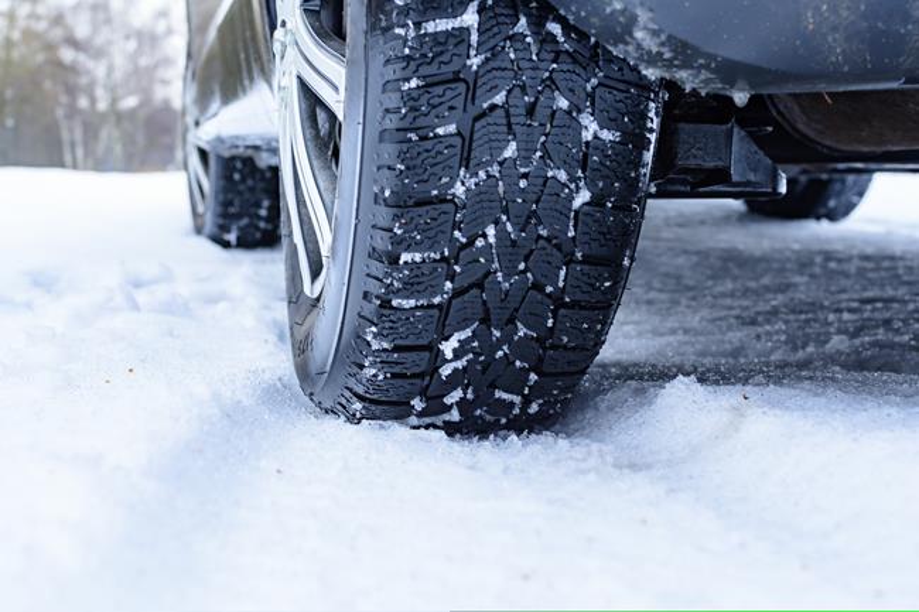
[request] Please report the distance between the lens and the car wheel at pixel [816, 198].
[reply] 3.98 m
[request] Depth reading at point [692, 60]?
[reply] 1.77 m
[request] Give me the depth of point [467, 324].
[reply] 1.83 m
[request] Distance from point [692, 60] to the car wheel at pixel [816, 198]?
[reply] 2.31 m
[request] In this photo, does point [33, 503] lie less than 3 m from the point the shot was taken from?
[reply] yes
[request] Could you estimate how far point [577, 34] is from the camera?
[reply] 1.81 m
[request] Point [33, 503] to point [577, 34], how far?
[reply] 0.81 m
